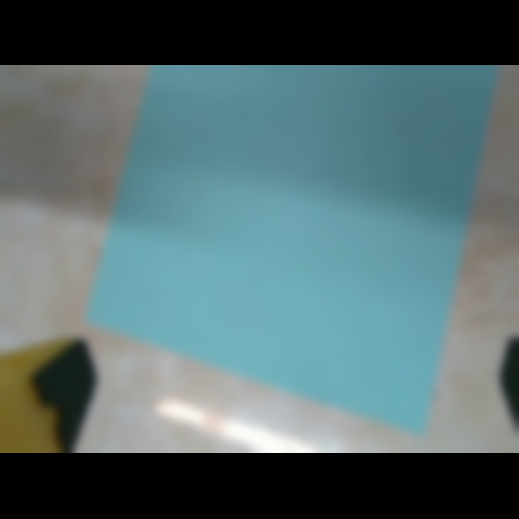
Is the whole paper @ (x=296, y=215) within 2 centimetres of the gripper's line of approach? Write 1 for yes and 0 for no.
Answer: 0
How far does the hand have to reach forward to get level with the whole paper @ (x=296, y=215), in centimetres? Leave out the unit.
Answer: 13.4
